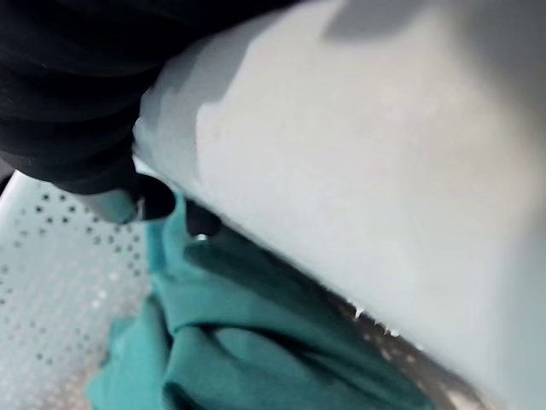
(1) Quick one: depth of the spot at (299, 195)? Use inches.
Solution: 2.0 in
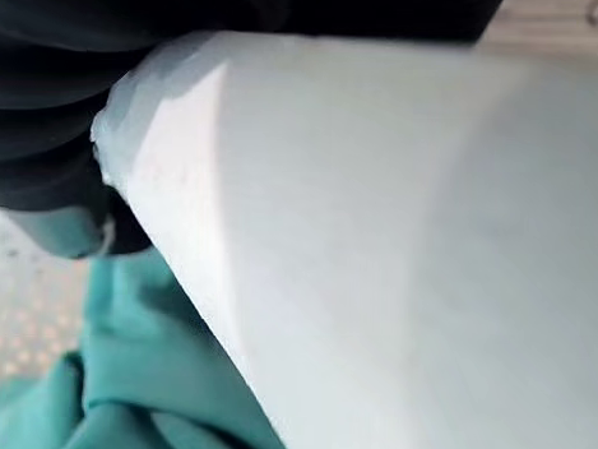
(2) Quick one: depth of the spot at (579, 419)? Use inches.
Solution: 1.1 in
